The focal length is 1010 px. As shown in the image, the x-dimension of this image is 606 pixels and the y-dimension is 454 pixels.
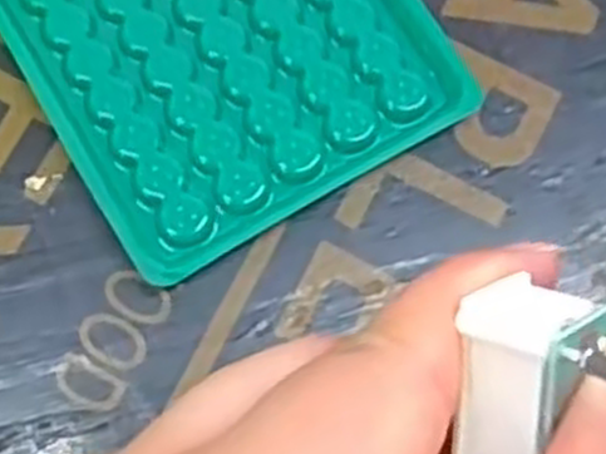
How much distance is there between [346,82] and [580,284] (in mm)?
74

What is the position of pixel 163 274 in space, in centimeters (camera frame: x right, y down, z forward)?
(-3.2, 1.1, 22.7)

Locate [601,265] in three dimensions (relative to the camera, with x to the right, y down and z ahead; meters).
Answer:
(0.070, 0.009, 0.249)

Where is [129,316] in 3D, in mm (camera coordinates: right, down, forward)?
(-41, 21, 233)

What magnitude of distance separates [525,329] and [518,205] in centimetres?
11.7

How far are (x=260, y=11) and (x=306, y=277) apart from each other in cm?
6.8

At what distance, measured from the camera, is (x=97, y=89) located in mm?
242

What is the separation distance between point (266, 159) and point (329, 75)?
27mm

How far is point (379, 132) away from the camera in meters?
0.249

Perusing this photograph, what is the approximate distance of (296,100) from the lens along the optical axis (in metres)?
0.248

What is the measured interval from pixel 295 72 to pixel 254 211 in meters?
0.037

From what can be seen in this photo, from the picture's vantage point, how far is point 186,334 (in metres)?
0.234

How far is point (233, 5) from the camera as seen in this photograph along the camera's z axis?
0.827 ft

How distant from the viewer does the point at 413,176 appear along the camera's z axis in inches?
9.83

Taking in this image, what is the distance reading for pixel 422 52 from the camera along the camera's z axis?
0.826 feet

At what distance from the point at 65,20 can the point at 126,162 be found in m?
0.040

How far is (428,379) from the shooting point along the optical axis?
133 millimetres

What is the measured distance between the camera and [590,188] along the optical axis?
0.254 metres
